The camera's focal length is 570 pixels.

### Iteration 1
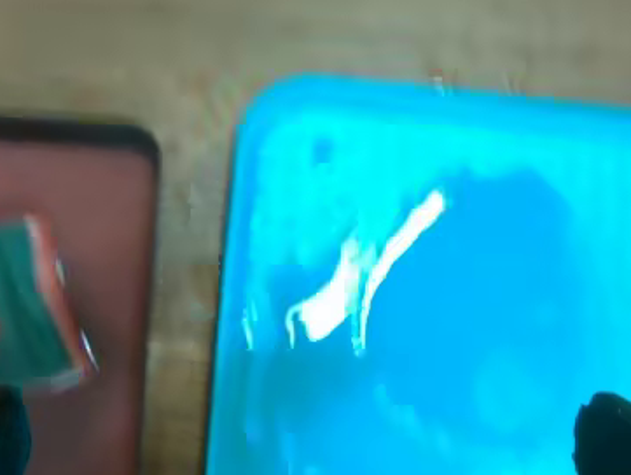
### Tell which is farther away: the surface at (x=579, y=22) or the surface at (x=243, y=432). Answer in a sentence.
Of the surface at (x=579, y=22) and the surface at (x=243, y=432), the one farther from the camera is the surface at (x=579, y=22).

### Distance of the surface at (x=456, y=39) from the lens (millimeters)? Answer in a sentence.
From where the picture was taken, the surface at (x=456, y=39) is about 381 mm away.

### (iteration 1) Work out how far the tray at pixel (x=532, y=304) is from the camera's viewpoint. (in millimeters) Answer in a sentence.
The distance between the lens and the tray at pixel (x=532, y=304) is 365 mm.

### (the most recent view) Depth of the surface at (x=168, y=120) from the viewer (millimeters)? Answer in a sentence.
The depth of the surface at (x=168, y=120) is 351 mm.


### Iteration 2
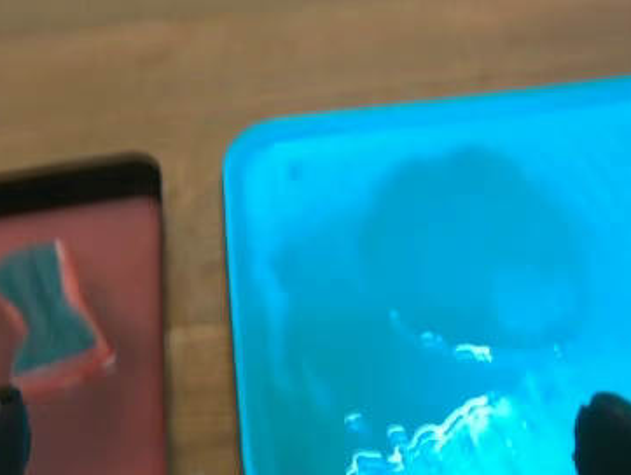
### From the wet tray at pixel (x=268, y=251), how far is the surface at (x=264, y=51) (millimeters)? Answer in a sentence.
The distance from the wet tray at pixel (x=268, y=251) to the surface at (x=264, y=51) is 239 mm.

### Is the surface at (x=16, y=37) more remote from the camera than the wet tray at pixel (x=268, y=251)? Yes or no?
Yes

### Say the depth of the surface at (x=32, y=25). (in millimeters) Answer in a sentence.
The distance between the lens and the surface at (x=32, y=25) is 567 mm.

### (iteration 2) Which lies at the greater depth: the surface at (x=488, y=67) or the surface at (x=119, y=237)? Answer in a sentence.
Of the pair the surface at (x=488, y=67) and the surface at (x=119, y=237), the one farther out is the surface at (x=488, y=67).

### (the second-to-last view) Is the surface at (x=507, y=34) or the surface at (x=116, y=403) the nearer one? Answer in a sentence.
Of the surface at (x=507, y=34) and the surface at (x=116, y=403), the camera is closer to the surface at (x=116, y=403).

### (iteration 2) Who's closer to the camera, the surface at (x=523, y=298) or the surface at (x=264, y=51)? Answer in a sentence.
Of the surface at (x=523, y=298) and the surface at (x=264, y=51), the one in front from the camera's view is the surface at (x=523, y=298).

